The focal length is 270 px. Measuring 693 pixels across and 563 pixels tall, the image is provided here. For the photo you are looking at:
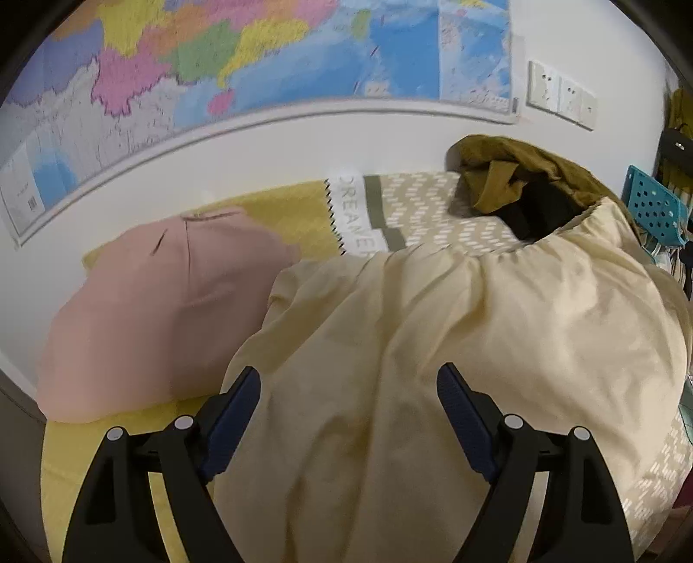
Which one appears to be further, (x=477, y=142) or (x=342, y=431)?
(x=477, y=142)

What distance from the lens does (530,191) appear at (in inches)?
10.29

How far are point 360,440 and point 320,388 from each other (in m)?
0.03

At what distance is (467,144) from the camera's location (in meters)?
0.28

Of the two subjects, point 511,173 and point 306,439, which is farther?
point 511,173

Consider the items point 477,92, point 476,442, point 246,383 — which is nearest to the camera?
point 476,442

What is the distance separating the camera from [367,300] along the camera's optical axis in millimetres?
147

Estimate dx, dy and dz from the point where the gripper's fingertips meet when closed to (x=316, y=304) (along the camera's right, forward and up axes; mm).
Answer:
(-18, 15, 29)

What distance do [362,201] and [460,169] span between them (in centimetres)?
15.1

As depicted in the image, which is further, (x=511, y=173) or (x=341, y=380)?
(x=511, y=173)

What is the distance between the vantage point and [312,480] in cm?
9.2

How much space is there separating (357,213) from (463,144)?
17.3 cm

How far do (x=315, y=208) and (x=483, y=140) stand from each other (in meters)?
0.23

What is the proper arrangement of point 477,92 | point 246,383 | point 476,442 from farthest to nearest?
point 477,92
point 246,383
point 476,442

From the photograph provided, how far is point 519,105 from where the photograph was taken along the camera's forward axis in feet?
0.85

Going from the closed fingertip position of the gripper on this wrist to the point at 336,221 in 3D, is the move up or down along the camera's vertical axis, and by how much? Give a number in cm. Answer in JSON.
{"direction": "up", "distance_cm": 11.5}

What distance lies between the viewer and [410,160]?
29.4cm

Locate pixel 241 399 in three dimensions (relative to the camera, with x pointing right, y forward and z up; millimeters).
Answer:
(-39, 85, -38)

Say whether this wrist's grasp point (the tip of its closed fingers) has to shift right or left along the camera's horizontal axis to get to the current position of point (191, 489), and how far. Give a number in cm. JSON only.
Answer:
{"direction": "left", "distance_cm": 3.5}

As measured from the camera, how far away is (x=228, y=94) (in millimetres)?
177

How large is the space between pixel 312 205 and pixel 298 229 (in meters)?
0.03

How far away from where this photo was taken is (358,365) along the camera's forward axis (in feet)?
0.41

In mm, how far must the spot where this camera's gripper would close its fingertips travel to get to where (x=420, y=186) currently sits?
262

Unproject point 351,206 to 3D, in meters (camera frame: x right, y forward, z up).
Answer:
(0.001, 0.296, 0.100)

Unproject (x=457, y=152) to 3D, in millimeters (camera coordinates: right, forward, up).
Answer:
(143, 299, 188)

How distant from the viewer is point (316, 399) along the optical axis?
11.4cm

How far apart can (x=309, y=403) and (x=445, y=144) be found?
0.33 m
